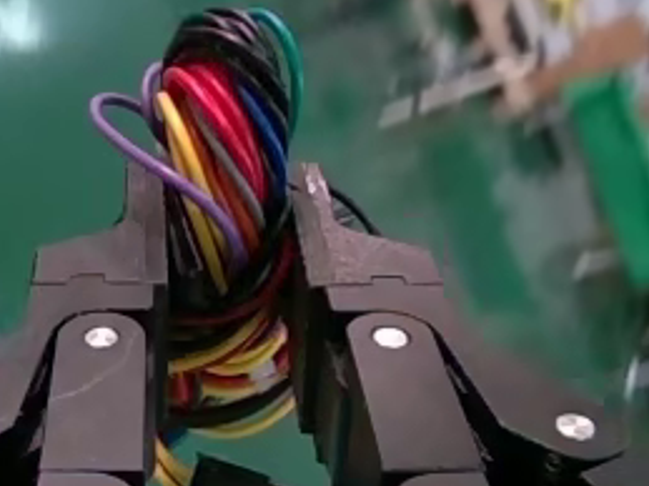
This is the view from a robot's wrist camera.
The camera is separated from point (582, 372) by 6180 millimeters.
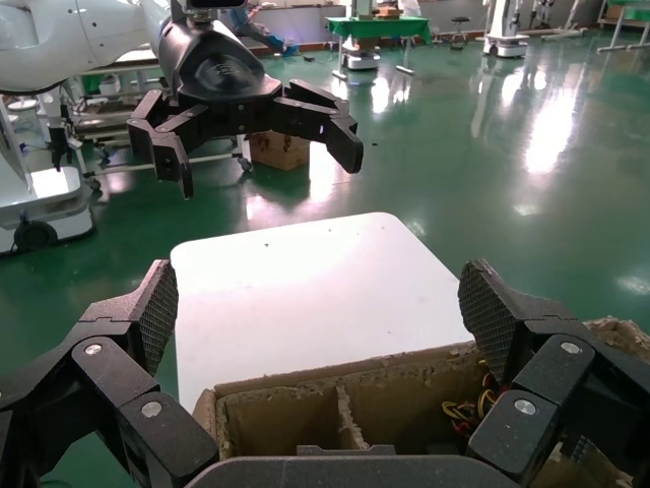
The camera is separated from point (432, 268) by 935 millimeters.
